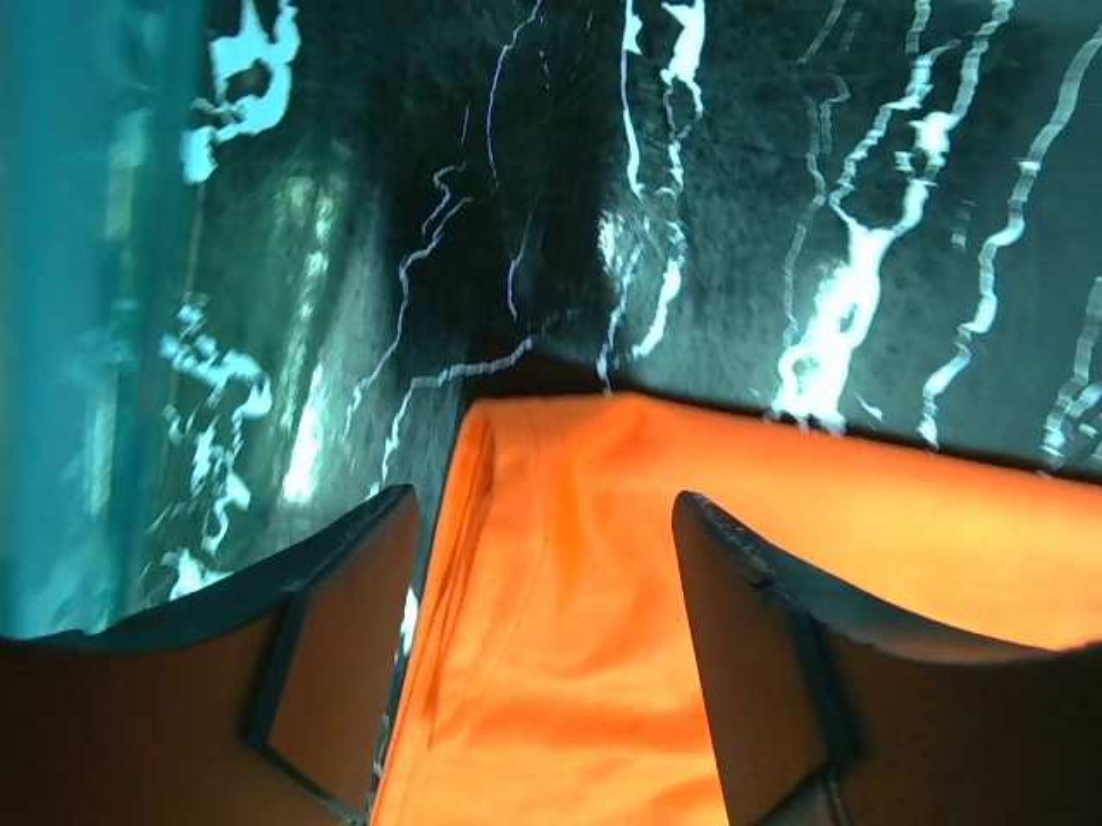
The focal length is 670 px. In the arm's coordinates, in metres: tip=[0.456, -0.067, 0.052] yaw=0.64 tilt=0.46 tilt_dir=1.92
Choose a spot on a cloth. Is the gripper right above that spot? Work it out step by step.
Cloth: pixel (553, 706)
Spot straight below the gripper: (529, 442)
Offset right in the image ≈ 0.008 m
Offset up in the image ≈ -0.100 m
Image right, in the arm's axes = (cos(yaw), sin(yaw)) = (cos(0.64), sin(0.64)) = (0.802, 0.597)
Image up, in the arm's axes = (-sin(yaw), cos(yaw)) = (-0.597, 0.802)
Move = offset right × image right + offset up × image up = 0.008 × (0.802, 0.597) + (-0.100) × (-0.597, 0.802) = (0.066, -0.075) m
New position = tip + move = (0.456, -0.067) + (0.066, -0.075) = (0.522, -0.142) m
Length of the move = √(0.066² + (-0.075)²) = 0.100 m
Lined up (within 0.02 m)? 0.100 ≥ 0.02, so no
